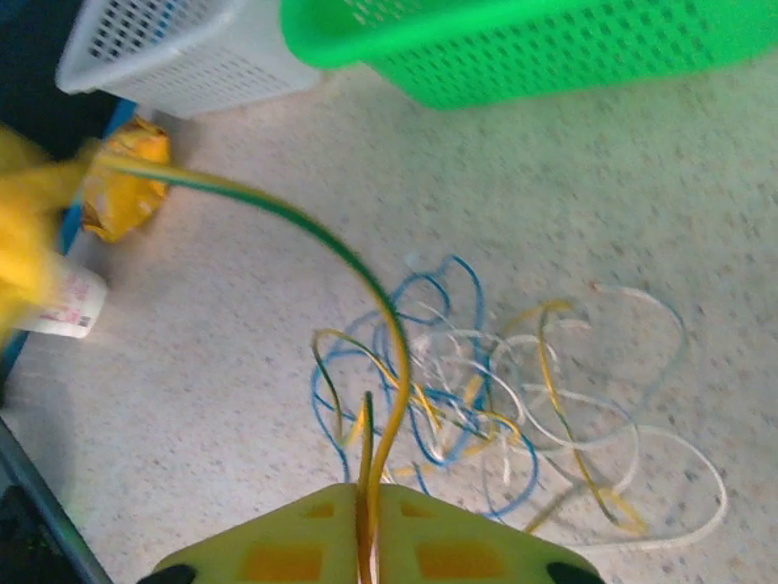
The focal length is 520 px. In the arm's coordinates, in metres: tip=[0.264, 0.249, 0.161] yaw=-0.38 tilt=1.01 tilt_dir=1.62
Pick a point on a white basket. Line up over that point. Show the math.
White basket: at (184, 58)
Going straight down, the gripper lands at: (575, 528)
Offset right in the picture ≈ -0.183 m
Offset up in the picture ≈ 0.303 m
Picture right, in the arm's axes = (cos(yaw), sin(yaw)) = (cos(-0.38), sin(-0.38)) = (0.929, -0.371)
Picture up, in the arm's axes = (-sin(yaw), cos(yaw)) = (0.371, 0.929)
Move = offset right * picture right + offset up * picture up = -0.183 * (0.929, -0.371) + 0.303 * (0.371, 0.929) = (-0.058, 0.349) m
Goal = tip + move = (0.264, 0.249) + (-0.058, 0.349) = (0.206, 0.598) m
Length of the move = sqrt((-0.058)^2 + 0.349^2) = 0.354 m
Lined up to begin with (within 0.02 m)? 0.354 >= 0.02, so no
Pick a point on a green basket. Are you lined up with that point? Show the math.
Green basket: at (455, 53)
Going straight down, the gripper lands at: (575, 528)
Offset right in the picture ≈ -0.002 m
Offset up in the picture ≈ 0.204 m
Picture right, in the arm's axes = (cos(yaw), sin(yaw)) = (cos(-0.38), sin(-0.38)) = (0.929, -0.371)
Picture up, in the arm's axes = (-sin(yaw), cos(yaw)) = (0.371, 0.929)
Move = offset right * picture right + offset up * picture up = -0.002 * (0.929, -0.371) + 0.204 * (0.371, 0.929) = (0.074, 0.190) m
Goal = tip + move = (0.264, 0.249) + (0.074, 0.190) = (0.338, 0.439) m
Length of the move = sqrt(0.074^2 + 0.190^2) = 0.204 m
Lined up (within 0.02 m)? 0.204 >= 0.02, so no
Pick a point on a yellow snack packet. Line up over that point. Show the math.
Yellow snack packet: at (120, 202)
Going straight down, the gripper lands at: (575, 528)
Offset right in the picture ≈ -0.332 m
Offset up in the picture ≈ 0.276 m
Picture right, in the arm's axes = (cos(yaw), sin(yaw)) = (cos(-0.38), sin(-0.38)) = (0.929, -0.371)
Picture up, in the arm's axes = (-sin(yaw), cos(yaw)) = (0.371, 0.929)
Move = offset right * picture right + offset up * picture up = -0.332 * (0.929, -0.371) + 0.276 * (0.371, 0.929) = (-0.206, 0.380) m
Goal = tip + move = (0.264, 0.249) + (-0.206, 0.380) = (0.058, 0.629) m
Length of the move = sqrt((-0.206)^2 + 0.380^2) = 0.432 m
Lined up to begin with (within 0.02 m)? 0.432 >= 0.02, so no
